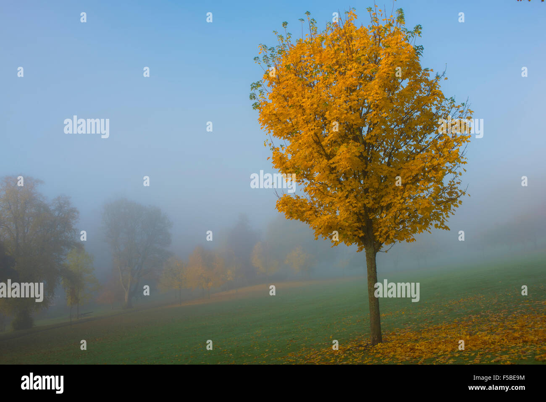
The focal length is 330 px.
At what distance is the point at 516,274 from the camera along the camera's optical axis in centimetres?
3481

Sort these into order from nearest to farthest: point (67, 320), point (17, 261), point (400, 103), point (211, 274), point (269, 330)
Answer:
point (400, 103) < point (269, 330) < point (17, 261) < point (67, 320) < point (211, 274)

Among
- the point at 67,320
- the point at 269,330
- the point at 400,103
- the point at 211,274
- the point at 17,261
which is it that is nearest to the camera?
the point at 400,103

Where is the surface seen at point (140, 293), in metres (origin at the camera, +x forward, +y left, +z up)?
(66.94, 26.95, -18.73)

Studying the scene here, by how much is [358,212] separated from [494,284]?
2483 centimetres

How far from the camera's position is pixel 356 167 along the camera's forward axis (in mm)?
12461

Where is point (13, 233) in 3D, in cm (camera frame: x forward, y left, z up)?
(3903, 3071, -382)

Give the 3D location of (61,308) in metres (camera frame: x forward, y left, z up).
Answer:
(78.75, 50.54, -25.54)

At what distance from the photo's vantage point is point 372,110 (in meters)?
13.0

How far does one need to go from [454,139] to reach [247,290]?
2673 inches

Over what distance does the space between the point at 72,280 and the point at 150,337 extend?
2146 centimetres

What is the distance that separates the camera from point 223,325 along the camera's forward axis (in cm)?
2959

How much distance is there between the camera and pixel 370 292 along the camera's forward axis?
13672mm

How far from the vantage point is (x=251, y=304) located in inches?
1871

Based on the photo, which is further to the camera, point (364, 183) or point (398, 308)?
point (398, 308)

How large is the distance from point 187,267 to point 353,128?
62.1m

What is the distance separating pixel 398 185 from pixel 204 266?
61365 mm

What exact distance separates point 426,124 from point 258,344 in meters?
13.9

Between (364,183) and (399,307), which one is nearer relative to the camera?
(364,183)

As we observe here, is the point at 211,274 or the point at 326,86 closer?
the point at 326,86

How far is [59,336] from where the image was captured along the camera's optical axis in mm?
33344

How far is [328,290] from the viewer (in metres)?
57.2

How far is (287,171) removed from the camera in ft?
44.9
